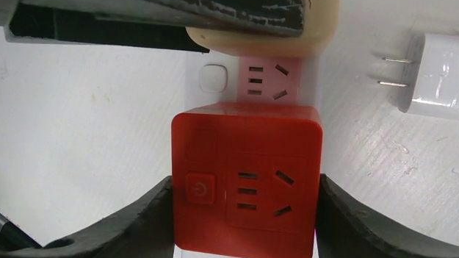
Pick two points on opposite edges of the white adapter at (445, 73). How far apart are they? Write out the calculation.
Real size ≈ 3.9 cm
Edges: (440, 117), (451, 36)
Size in pixels = √((451 − 440)² + (117 − 36)²) = 82 px
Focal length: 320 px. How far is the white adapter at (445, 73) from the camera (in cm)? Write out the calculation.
Distance from the camera = focal length × real size / size in pixels = 320 × 3.9 / 82 = 15.2 cm
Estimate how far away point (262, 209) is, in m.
0.121
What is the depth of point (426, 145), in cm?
18.9
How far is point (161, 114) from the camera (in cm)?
21.9
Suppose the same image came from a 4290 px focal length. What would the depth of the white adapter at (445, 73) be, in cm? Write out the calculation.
Distance from the camera = focal length × real size / size in pixels = 4290 × 3.9 / 82 = 204.0 cm
